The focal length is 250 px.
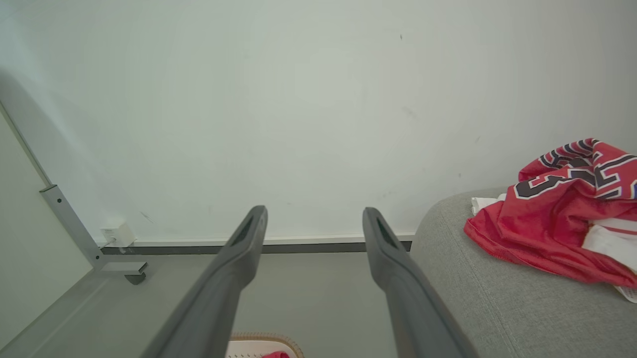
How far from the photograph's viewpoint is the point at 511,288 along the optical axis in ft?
0.808

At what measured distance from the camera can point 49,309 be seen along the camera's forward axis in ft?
2.148

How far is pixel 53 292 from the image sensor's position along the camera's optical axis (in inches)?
26.36

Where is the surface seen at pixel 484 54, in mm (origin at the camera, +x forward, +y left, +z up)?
(497, -358, 308)

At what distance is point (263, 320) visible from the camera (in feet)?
2.104

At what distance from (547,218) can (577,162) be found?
7.3 cm

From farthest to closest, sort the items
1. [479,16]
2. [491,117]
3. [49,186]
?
[49,186] > [491,117] > [479,16]

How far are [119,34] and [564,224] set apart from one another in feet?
3.084

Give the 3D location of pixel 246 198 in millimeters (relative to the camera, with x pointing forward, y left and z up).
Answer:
(767, 226, 3)

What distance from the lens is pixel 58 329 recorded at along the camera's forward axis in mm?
685

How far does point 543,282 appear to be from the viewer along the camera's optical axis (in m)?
0.234

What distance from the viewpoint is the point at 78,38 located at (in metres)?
0.594

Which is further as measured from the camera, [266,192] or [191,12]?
[266,192]

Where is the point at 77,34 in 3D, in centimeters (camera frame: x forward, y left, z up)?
(59.0, 62.8, 43.4)

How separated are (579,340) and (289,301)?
60.6 cm

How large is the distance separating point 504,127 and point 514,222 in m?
0.415

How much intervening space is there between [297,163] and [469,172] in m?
0.463

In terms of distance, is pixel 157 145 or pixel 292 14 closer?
pixel 292 14

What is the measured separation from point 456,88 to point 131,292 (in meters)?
1.129

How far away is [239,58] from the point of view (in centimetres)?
57.2

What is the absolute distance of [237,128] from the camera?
657 millimetres

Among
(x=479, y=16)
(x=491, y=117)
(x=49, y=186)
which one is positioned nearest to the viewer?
(x=479, y=16)

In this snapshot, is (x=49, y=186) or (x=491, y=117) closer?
(x=491, y=117)
